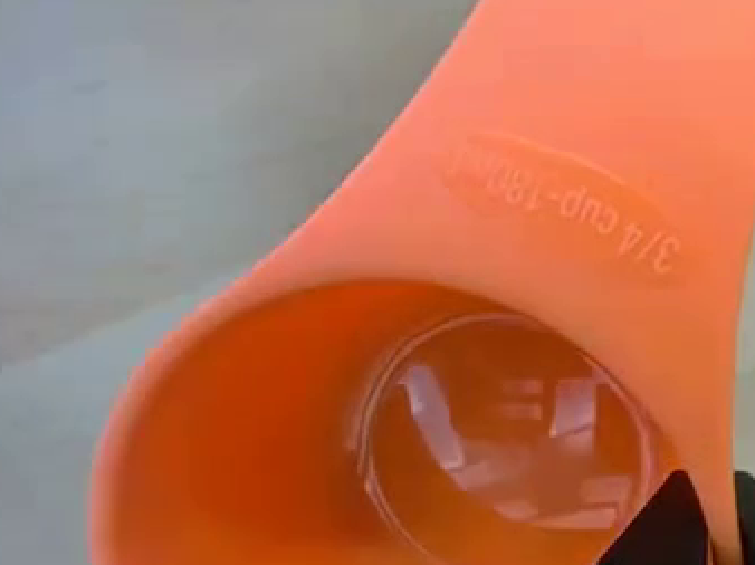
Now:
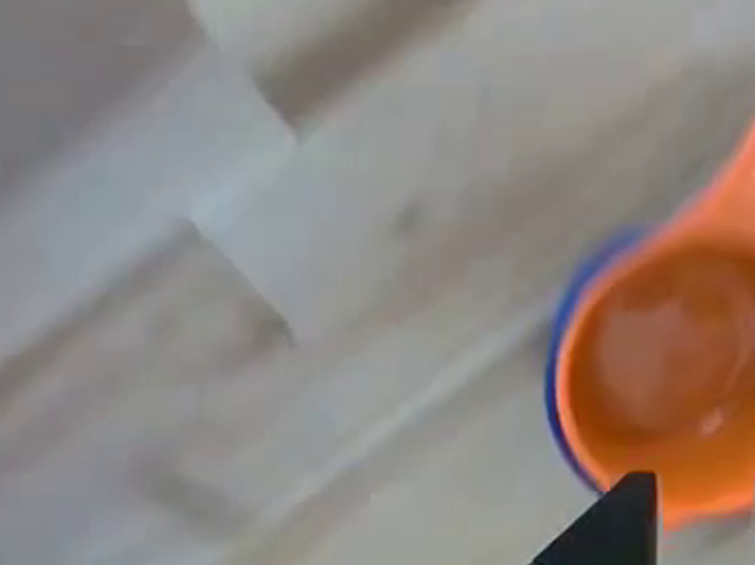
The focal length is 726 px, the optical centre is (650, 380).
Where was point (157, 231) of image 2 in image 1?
out of view
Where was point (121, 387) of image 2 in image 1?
out of view
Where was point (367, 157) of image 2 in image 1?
out of view
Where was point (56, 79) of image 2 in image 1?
out of view
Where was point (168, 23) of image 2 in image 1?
out of view
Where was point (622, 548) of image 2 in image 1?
on the gripper
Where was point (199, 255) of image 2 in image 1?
out of view
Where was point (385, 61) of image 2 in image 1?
out of view
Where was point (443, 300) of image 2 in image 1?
out of view
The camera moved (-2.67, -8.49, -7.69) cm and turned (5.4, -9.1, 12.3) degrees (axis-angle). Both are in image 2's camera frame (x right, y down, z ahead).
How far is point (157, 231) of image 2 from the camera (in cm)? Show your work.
Match in image 1: out of view, so can't triangulate
Estimated depth ~ 21.3 cm
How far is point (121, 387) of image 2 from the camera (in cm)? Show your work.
Match in image 1: out of view, so can't triangulate
Estimated depth ~ 22.4 cm
